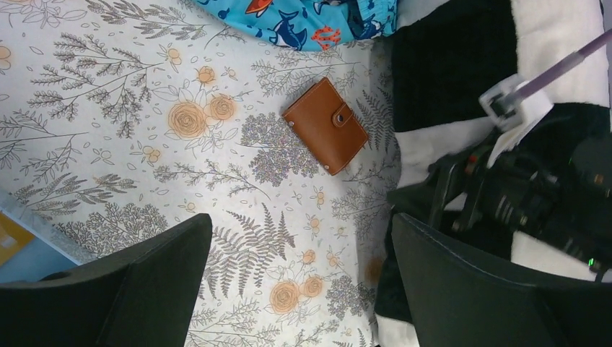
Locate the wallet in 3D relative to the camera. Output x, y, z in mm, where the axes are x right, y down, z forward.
(16, -76, 391)

